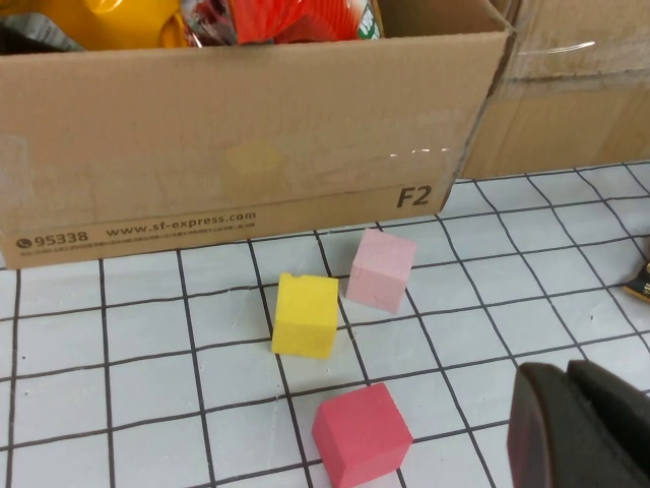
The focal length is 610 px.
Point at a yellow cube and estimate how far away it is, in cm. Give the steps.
Position in the image: (308, 299)
Endpoints: (302, 355), (311, 276)
Apparent size = √((311 − 302)² + (355 − 276)²) = 80 px
Physical size ≈ 5.0 cm
Depth = focal length × physical size / apparent size = 610 × 5.0 / 80 = 38.1 cm
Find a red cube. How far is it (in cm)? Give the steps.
Position in the image: (362, 436)
Endpoints: (320, 452), (402, 419)
Apparent size = √((402 − 320)² + (452 − 419)²) = 88 px
Physical size ≈ 4.8 cm
Depth = focal length × physical size / apparent size = 610 × 4.8 / 88 = 33.3 cm
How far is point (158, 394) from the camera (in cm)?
35.8
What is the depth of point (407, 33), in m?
0.501
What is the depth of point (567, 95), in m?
0.468
